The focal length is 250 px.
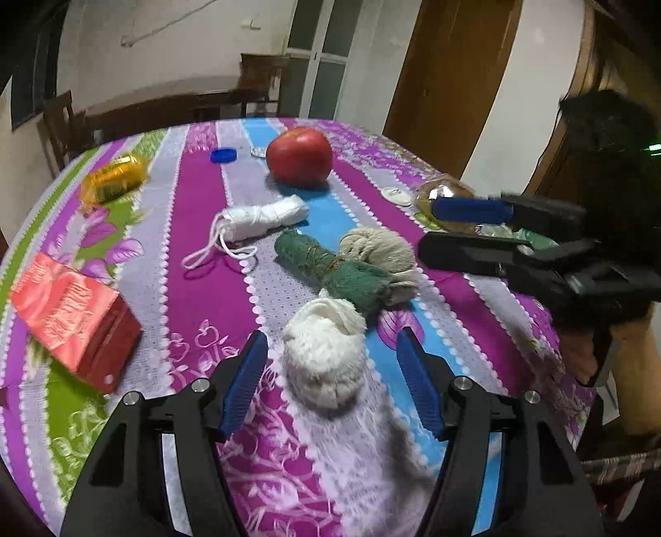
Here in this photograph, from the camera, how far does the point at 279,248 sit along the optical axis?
197 millimetres

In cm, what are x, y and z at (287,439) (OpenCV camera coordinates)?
(-2.4, 8.7, 11.1)

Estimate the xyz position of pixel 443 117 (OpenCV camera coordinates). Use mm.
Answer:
(912, -1293, 1665)

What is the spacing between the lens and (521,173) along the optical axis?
118.4 cm

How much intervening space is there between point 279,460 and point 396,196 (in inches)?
12.48

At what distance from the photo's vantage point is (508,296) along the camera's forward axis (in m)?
0.23

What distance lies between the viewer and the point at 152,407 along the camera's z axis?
6.0 cm

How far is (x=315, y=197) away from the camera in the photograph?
281 millimetres

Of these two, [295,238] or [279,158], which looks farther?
[279,158]

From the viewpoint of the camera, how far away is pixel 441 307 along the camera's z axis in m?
0.20

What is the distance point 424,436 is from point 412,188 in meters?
0.33

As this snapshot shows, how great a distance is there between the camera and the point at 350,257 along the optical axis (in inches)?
7.04

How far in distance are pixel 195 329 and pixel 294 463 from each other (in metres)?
0.10

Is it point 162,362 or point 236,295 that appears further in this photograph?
point 236,295

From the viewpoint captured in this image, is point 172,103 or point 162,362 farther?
point 172,103

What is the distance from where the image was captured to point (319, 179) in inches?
11.05

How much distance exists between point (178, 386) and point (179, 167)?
0.30 m

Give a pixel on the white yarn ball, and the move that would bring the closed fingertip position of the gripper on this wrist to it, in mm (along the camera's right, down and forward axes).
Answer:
(324,355), offset (-4, 5, -13)
